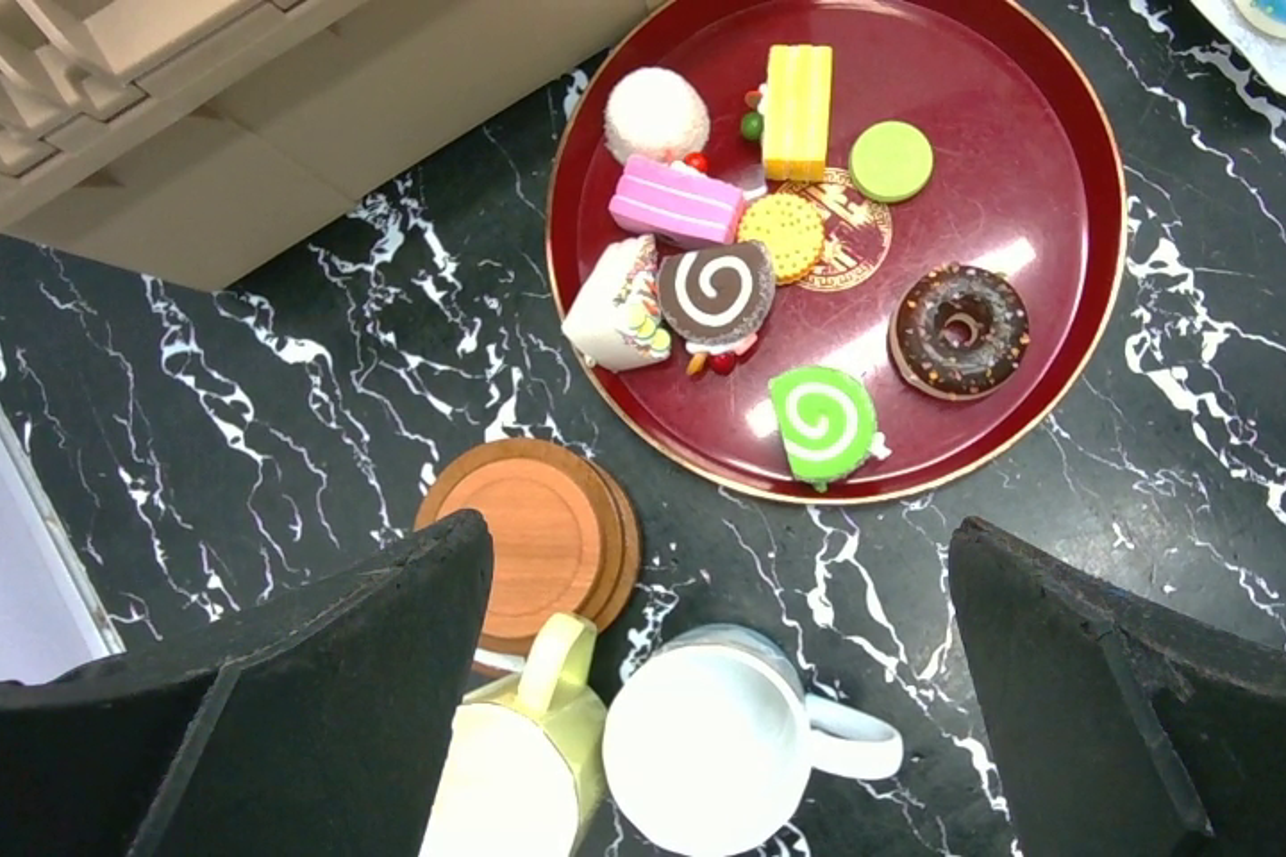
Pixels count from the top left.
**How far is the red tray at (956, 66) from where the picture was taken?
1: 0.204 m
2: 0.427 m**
2: 0.427 m

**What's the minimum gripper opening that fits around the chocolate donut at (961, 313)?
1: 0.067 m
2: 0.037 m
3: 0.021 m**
1: 0.067 m

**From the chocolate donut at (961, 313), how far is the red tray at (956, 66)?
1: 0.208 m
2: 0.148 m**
2: 0.148 m

